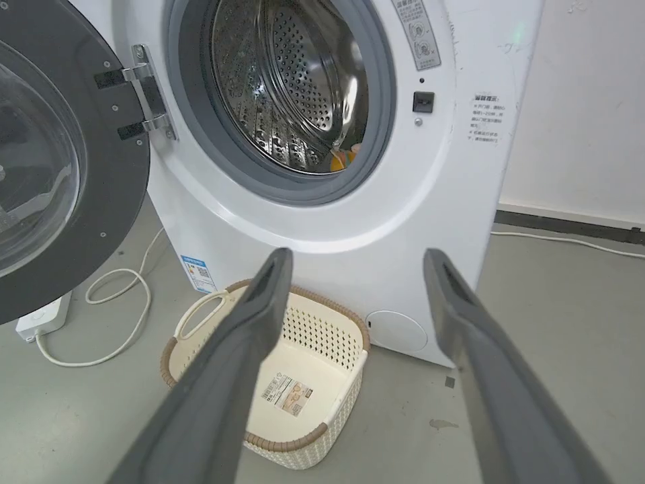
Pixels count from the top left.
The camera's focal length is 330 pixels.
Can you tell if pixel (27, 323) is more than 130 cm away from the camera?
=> Nope.
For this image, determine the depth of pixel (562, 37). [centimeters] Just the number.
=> 63.3
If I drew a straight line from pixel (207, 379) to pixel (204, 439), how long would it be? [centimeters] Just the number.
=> 1.2
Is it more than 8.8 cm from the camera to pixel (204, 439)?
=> Nope.
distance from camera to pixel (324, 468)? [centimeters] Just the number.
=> 51.3
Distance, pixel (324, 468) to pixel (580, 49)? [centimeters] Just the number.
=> 94.2
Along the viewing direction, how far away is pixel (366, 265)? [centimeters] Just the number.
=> 51.5
